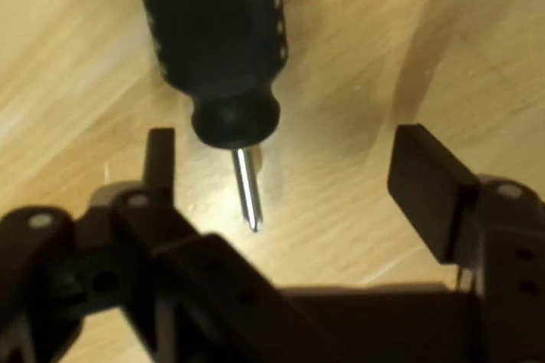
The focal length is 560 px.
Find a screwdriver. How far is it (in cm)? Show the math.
Location: (216, 10)
Opposite edges: (161, 72), (287, 50)
Apparent span = √((287 - 161)² + (72 - 50)²) = 128 px
True span ≈ 3.8 cm
Distance = focal length · true span / apparent span = 560 · 3.8 / 128 = 16.6 cm
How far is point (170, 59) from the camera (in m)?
0.17
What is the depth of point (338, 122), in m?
0.21
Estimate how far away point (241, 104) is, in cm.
17.5
